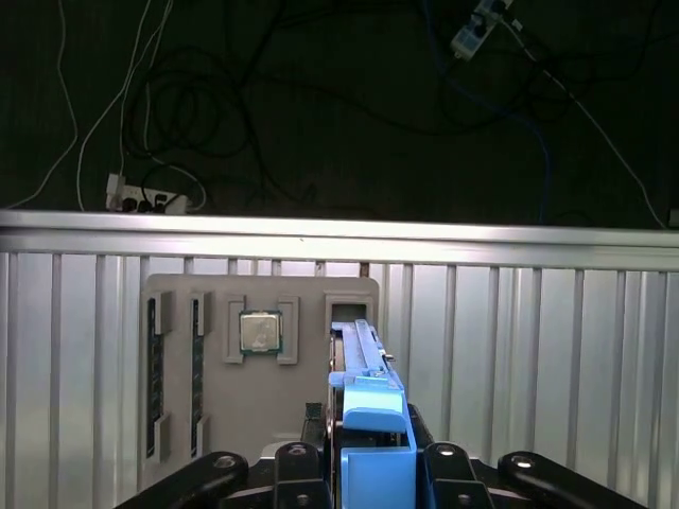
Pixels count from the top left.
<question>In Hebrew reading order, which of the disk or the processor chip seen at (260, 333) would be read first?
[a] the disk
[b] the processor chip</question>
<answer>[a] the disk</answer>
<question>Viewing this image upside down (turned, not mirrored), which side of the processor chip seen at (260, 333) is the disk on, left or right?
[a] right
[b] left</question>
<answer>[b] left</answer>
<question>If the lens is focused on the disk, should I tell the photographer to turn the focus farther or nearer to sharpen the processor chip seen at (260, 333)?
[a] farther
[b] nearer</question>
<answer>[a] farther</answer>
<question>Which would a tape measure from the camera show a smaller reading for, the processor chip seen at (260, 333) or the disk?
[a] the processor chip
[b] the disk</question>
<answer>[b] the disk</answer>
